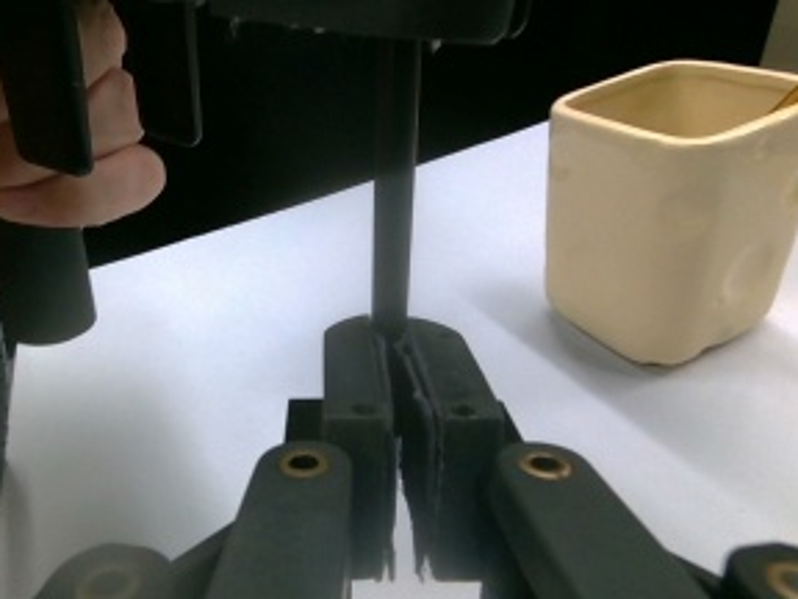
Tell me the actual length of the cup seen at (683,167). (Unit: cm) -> 13.7
